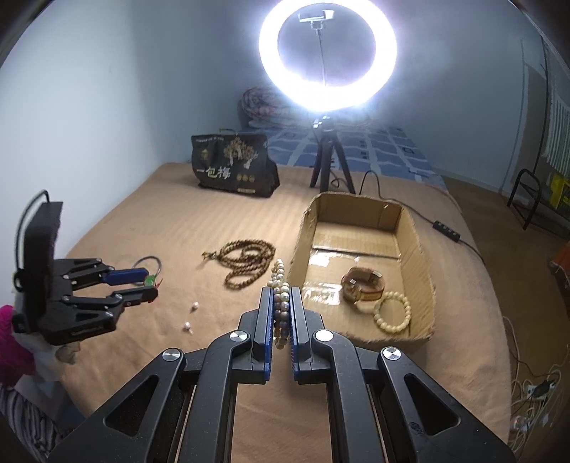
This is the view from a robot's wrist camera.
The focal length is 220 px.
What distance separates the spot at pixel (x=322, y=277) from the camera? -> In camera coordinates, the spot at pixel (x=322, y=277) has a depth of 32 centimetres.
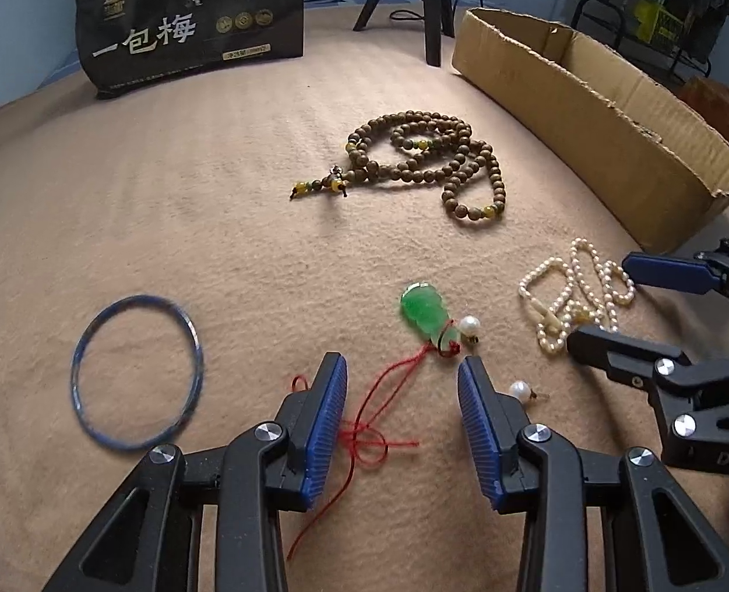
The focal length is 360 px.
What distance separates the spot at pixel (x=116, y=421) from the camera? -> In camera coordinates, the spot at pixel (x=116, y=421) has a depth of 12 centimetres.
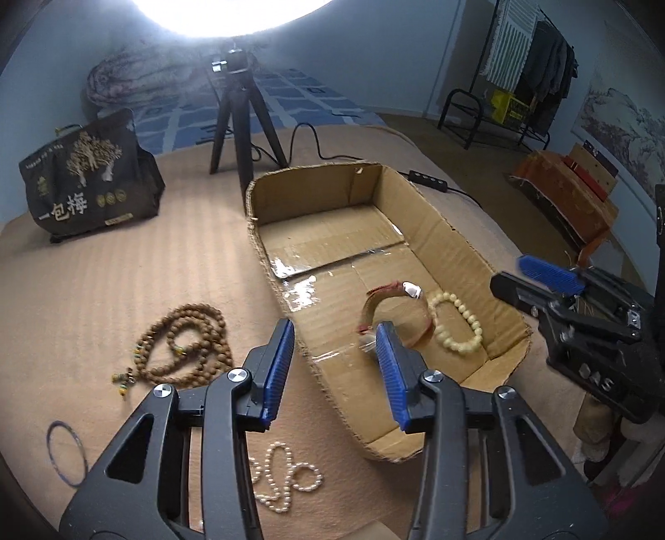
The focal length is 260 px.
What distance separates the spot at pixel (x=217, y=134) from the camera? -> In camera coordinates, the spot at pixel (x=217, y=134) has a depth of 29 centimetres.
